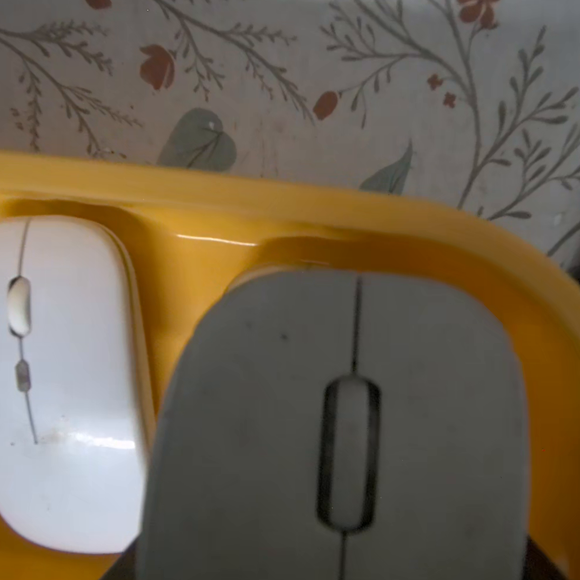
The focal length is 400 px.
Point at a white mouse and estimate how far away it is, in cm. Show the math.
Location: (44, 319)
Endpoints: (31, 217), (71, 551)
Apparent size = sqrt((71 - 31)^2 + (551 - 217)^2) = 336 px
Real size ≈ 10.3 cm
Depth = focal length * real size / apparent size = 400 * 10.3 / 336 = 12.3 cm
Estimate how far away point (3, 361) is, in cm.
11.8
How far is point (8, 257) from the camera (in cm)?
11.5
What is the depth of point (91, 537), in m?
0.13
